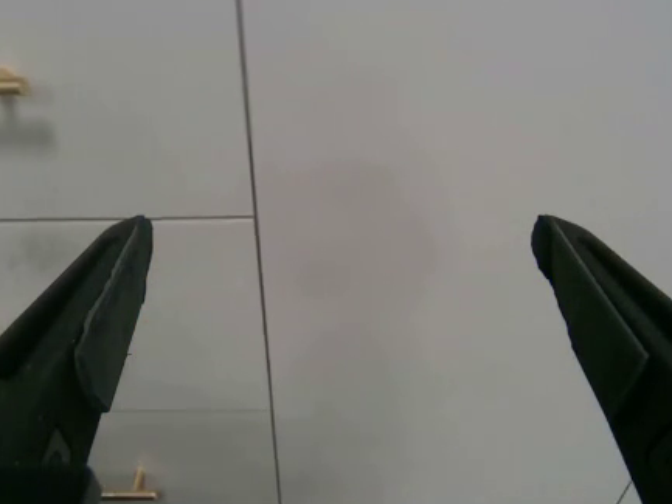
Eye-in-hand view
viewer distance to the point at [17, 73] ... 32.1 centimeters.
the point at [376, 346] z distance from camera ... 50.5 centimeters.
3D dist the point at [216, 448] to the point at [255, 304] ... 23.1 centimeters.
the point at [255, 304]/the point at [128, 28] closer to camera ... The point at [128, 28].
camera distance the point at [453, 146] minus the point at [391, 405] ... -18.0 centimeters.
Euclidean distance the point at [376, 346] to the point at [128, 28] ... 35.1 centimeters.
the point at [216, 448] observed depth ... 58.5 centimeters.
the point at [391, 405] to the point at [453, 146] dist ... 30.9 centimeters.
